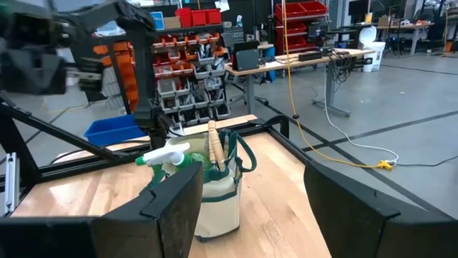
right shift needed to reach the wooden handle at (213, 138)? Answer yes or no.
No.
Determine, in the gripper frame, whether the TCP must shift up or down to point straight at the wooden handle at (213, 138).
Move the gripper down.
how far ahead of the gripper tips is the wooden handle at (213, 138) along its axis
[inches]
The wooden handle at (213, 138): 13.7 in.
